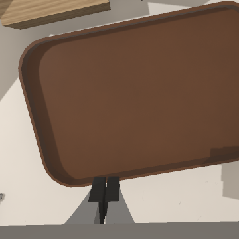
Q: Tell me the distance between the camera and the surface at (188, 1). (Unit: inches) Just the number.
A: 8.4
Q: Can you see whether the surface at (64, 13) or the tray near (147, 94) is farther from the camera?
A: tray near (147, 94)
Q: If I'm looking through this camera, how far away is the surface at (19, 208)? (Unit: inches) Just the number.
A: 10.2
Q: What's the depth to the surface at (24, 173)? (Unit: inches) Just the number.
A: 9.9
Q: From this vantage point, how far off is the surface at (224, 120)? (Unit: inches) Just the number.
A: 9.2
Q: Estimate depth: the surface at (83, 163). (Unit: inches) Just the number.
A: 9.6
